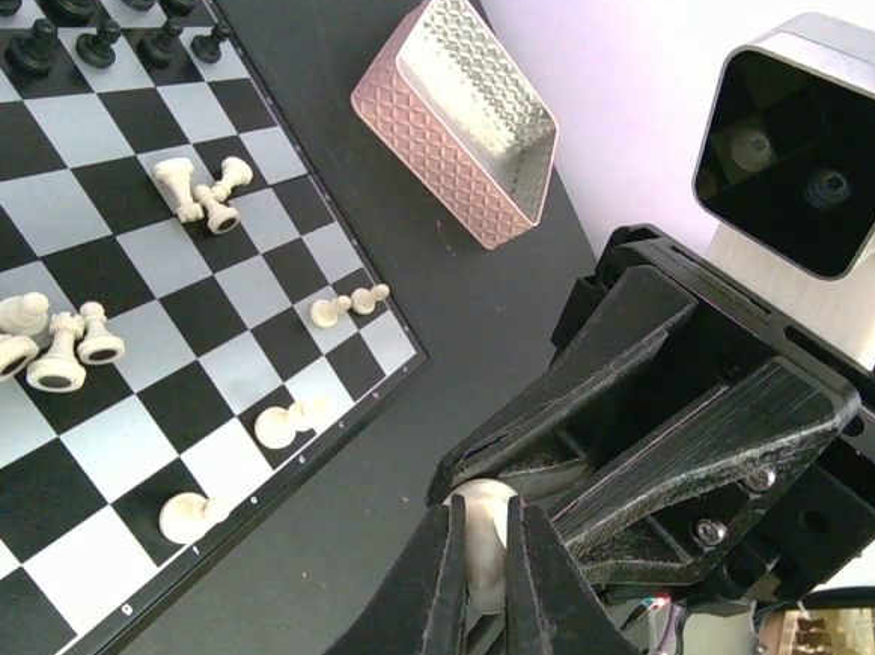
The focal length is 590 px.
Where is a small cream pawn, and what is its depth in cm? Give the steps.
Location: (101, 347)
Edges: (100, 304), (100, 363)
Apparent size = 363 − 304 = 59 px
True size ≈ 2.4 cm
Distance from the camera = focal length × true size / apparent size = 590 × 2.4 / 59 = 24.0 cm
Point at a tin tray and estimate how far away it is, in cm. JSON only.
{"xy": [443, 94], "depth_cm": 53.7}
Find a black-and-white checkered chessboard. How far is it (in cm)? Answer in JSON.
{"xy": [208, 312], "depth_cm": 27.7}
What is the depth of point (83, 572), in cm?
20.9
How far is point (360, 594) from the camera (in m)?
0.310
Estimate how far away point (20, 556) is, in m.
0.198
